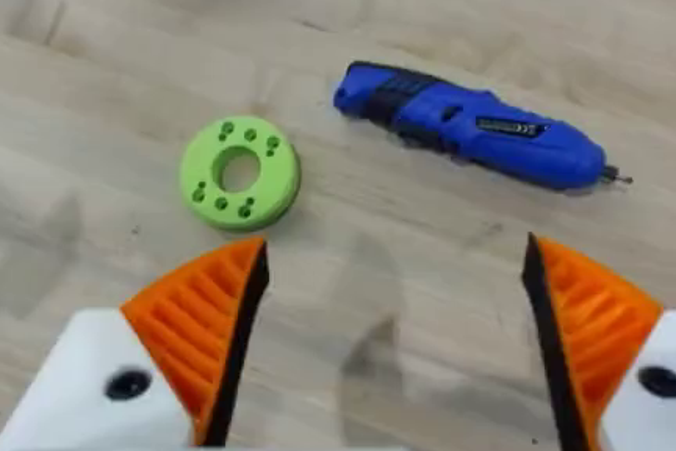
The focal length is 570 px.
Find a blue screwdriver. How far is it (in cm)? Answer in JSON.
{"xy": [470, 118], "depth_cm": 41.1}
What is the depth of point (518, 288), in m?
0.423
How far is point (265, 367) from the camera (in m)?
0.414
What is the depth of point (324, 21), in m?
0.475
